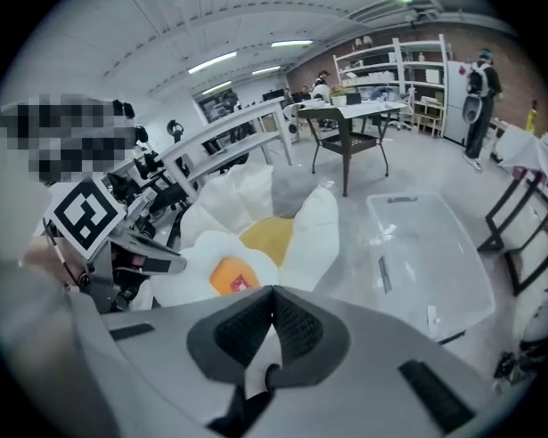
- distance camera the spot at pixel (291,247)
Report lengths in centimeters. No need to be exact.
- approximately 61 centimeters
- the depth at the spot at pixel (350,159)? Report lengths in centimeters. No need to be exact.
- approximately 143 centimeters
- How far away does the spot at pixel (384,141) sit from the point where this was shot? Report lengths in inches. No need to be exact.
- approximately 62 inches
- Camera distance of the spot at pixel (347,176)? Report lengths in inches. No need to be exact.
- approximately 37 inches
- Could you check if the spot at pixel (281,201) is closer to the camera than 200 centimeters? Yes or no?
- yes
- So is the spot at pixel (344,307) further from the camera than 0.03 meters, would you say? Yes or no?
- yes
